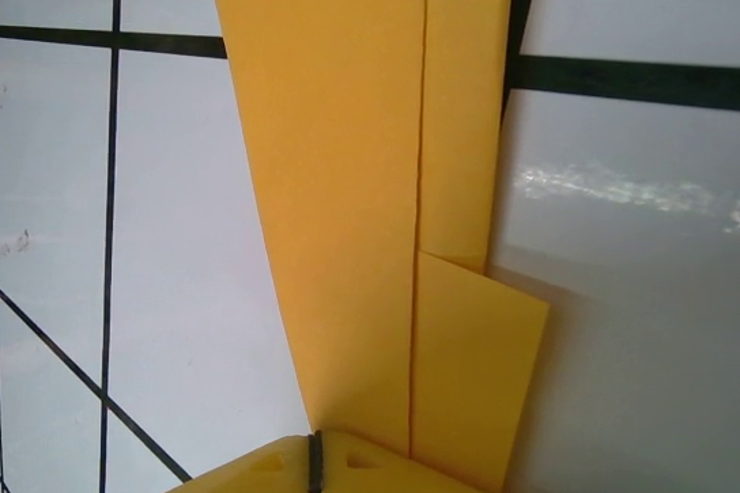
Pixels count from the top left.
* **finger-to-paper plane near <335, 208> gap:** 45 millimetres
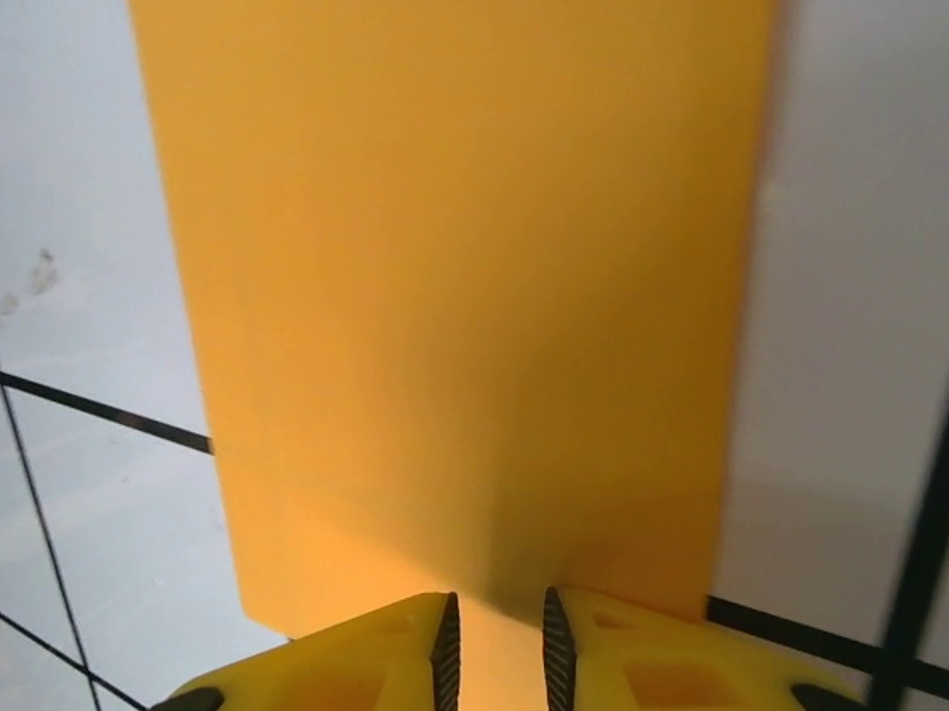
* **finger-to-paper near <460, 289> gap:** 49 millimetres
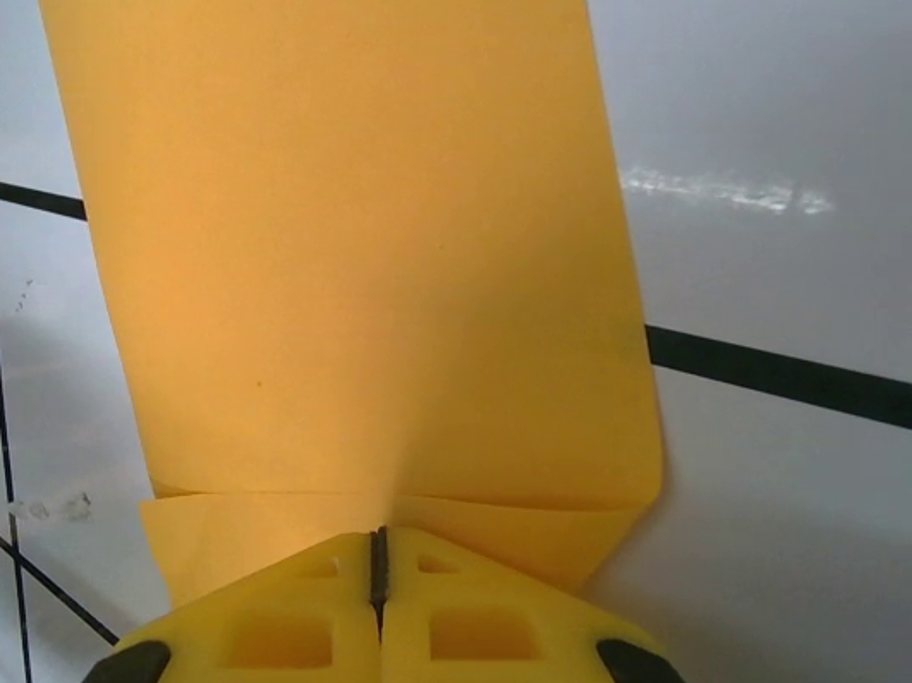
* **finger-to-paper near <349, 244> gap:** 45 millimetres
